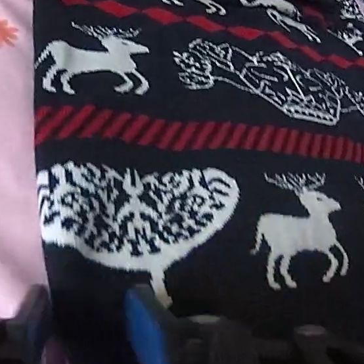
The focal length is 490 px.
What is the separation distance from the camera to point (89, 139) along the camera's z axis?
0.223m

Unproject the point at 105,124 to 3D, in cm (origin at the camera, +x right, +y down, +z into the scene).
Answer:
(-3.7, -2.8, 23.5)

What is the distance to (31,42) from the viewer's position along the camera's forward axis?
0.844 feet

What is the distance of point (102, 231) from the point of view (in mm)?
195

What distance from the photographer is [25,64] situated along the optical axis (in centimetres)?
24.5

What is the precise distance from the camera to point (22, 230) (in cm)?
18.5

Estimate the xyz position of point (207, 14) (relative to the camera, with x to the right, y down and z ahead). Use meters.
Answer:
(0.022, -0.125, 0.354)

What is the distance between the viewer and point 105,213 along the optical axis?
0.202 m

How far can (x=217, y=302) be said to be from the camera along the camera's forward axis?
200 mm

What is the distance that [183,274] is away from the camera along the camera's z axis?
201mm

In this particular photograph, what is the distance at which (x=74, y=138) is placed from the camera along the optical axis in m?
0.220

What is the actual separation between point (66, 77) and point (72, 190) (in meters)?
0.074

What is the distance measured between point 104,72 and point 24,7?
73 millimetres

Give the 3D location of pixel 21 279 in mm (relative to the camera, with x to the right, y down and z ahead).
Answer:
(-59, 36, 171)
